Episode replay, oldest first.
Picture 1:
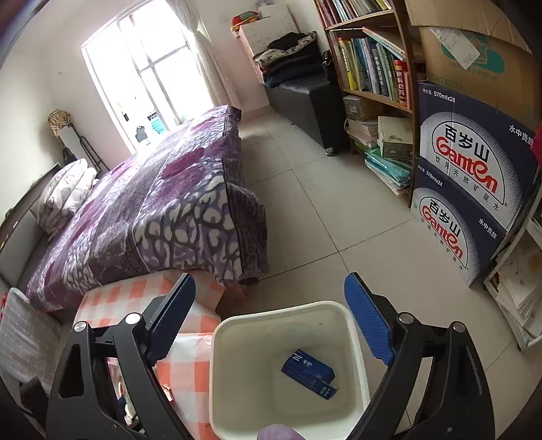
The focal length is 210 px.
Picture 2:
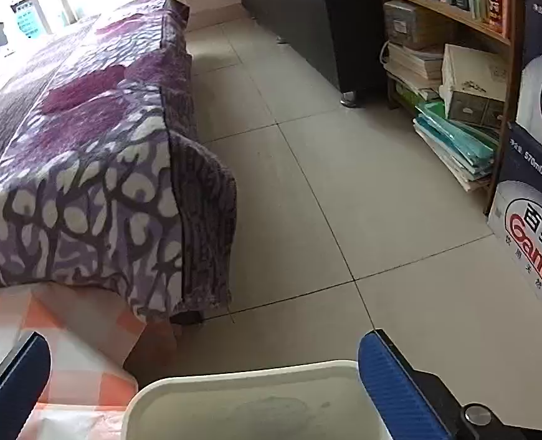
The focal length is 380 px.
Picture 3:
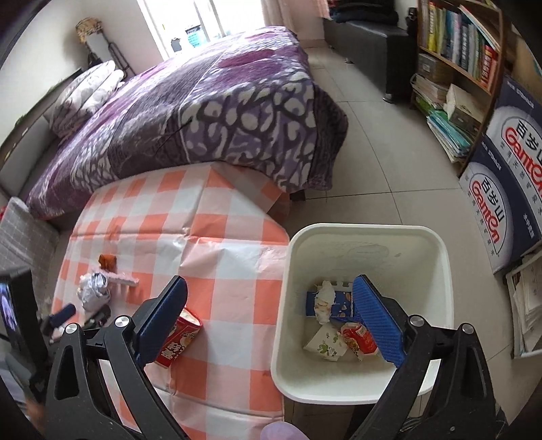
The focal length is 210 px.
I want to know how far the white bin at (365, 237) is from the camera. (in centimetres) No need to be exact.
26
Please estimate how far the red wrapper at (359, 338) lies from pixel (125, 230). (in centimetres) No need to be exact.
50
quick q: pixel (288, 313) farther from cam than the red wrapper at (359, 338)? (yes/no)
no
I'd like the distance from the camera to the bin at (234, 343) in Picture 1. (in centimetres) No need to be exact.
33
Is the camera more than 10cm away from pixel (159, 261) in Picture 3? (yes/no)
yes
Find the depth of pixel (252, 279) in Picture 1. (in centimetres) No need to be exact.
65
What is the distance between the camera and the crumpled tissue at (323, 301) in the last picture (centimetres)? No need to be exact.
39
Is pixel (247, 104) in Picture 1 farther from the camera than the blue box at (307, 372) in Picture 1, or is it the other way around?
pixel (247, 104) in Picture 1
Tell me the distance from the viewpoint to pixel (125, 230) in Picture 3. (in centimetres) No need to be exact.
33
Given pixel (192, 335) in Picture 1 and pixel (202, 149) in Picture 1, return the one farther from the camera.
pixel (202, 149) in Picture 1
